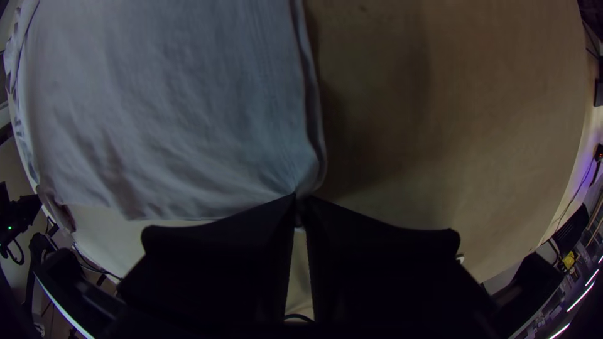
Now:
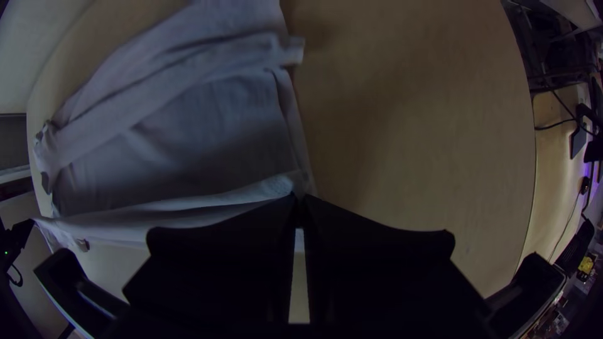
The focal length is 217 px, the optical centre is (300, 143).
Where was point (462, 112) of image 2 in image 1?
out of view
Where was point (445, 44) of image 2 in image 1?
out of view
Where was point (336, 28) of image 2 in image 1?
out of view
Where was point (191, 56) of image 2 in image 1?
out of view
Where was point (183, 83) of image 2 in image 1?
out of view
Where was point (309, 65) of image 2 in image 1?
out of view
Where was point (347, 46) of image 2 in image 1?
out of view
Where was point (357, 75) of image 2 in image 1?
out of view
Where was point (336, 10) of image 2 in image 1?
out of view
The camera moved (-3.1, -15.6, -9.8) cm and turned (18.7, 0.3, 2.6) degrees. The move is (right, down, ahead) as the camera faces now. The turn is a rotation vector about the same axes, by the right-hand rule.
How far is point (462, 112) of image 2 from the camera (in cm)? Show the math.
Same point in image 1: out of view, so can't triangulate
Depth by eye ≈ 16.7 cm
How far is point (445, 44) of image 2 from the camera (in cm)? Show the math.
Same point in image 1: out of view, so can't triangulate
Depth by eye ≈ 16.2 cm
